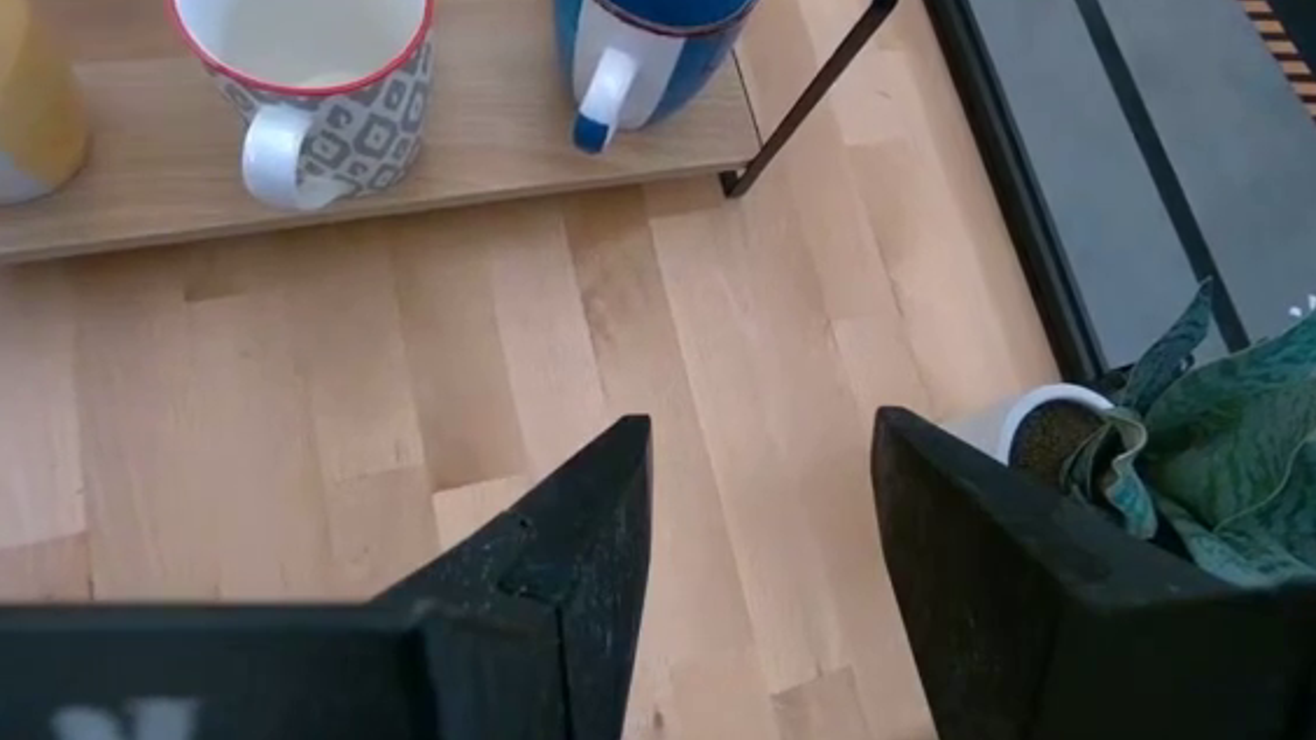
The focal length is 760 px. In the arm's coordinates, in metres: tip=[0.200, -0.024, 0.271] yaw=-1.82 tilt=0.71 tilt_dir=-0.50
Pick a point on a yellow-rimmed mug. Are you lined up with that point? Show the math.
Yellow-rimmed mug: at (15, 134)
Going straight down, the gripper lands at: (589, 538)
Offset right in the image ~ -0.223 m
Offset up in the image ~ 0.132 m
Image right, in the arm's axes = (cos(yaw), sin(yaw)) = (cos(-1.82), sin(-1.82)) = (-0.247, -0.969)
Image up, in the arm's axes = (-sin(yaw), cos(yaw)) = (0.969, -0.247)
Move = offset right * image right + offset up * image up = -0.223 * (-0.247, -0.969) + 0.132 * (0.969, -0.247) = (0.183, 0.183) m
New position = tip + move = (0.200, -0.024) + (0.183, 0.183) = (0.383, 0.159) m
Distance to move = sqrt(0.183**2 + 0.183**2) = 0.259 m
Lined up (within 0.02 m)? 0.259 >= 0.02, so no
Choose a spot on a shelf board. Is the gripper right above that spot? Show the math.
Shelf board: at (155, 192)
Going straight down, the gripper lands at: (589, 538)
Offset right in the image ~ -0.195 m
Offset up in the image ~ 0.135 m
Image right, in the arm's axes = (cos(yaw), sin(yaw)) = (cos(-1.82), sin(-1.82)) = (-0.247, -0.969)
Image up, in the arm's axes = (-sin(yaw), cos(yaw)) = (0.969, -0.247)
Move = offset right * image right + offset up * image up = -0.195 * (-0.247, -0.969) + 0.135 * (0.969, -0.247) = (0.179, 0.156) m
New position = tip + move = (0.200, -0.024) + (0.179, 0.156) = (0.379, 0.132) m
Distance to move = sqrt(0.179**2 + 0.156**2) = 0.237 m
Lined up (within 0.02 m)? 0.237 >= 0.02, so no
